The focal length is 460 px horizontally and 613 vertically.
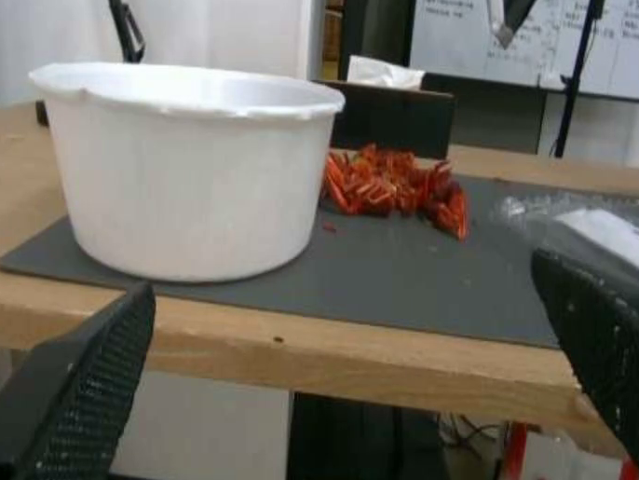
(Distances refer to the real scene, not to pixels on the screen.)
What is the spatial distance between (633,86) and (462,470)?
6.815 ft

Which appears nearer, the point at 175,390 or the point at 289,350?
the point at 289,350

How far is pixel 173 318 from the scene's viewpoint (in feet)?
0.87

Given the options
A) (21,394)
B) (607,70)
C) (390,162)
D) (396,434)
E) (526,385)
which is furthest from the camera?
(607,70)

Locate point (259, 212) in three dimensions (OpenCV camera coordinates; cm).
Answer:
(-3.9, -1.3, 29.1)

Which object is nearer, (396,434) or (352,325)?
(352,325)

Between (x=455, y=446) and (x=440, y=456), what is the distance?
0.549 ft

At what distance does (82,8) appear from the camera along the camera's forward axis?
845 millimetres

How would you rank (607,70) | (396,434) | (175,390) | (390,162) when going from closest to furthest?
(390,162) < (175,390) < (396,434) < (607,70)

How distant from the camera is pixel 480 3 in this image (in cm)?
239.8

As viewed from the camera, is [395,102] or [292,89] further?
[395,102]

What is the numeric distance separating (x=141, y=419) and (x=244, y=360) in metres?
0.95

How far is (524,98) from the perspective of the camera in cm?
271.6

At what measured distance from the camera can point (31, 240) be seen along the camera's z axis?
32.4 centimetres

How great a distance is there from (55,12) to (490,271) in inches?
34.49

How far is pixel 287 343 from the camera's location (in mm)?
255

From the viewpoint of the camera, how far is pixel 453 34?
2436 mm

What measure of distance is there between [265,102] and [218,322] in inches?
8.80

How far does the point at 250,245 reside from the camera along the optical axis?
0.977 ft

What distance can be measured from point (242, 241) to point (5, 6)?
0.86 metres

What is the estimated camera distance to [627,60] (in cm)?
246.9

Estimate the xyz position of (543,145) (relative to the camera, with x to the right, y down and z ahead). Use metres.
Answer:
(1.374, -0.433, 2.822)

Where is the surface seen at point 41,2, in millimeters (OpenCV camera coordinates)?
(-534, -342, 843)
